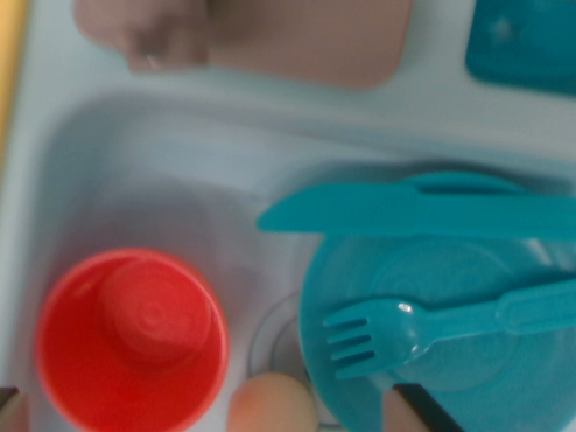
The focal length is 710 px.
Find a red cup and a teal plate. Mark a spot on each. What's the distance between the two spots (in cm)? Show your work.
Red cup: pixel (134, 338), depth ~ 25.6 cm
Teal plate: pixel (504, 382), depth ~ 24.0 cm
Offset across the image ~ 12.6 cm
Depth offset = 25.6 - 24.0 = 1.6 cm
Total distance = sqrt(offset across the image**2 + depth offset**2) = sqrt(12.6**2 + 1.6**2) = 12.7 cm
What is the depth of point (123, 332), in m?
0.256
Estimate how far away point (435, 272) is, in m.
0.244
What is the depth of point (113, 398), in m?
0.231
